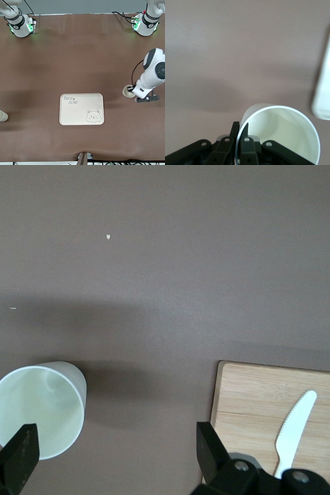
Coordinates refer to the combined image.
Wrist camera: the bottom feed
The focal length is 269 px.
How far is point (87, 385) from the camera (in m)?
0.290
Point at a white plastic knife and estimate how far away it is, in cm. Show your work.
Pixel: (293, 429)
Edges: (281, 428), (301, 436)
Span in the image = sqrt((301 - 281)**2 + (436 - 428)**2) = 22 px
Real span ~ 2.3 cm
Distance from the camera = focal length * real span / span in the image = 269 * 2.3 / 22 = 28.1 cm
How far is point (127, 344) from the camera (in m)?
0.289
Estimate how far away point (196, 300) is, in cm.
28.8
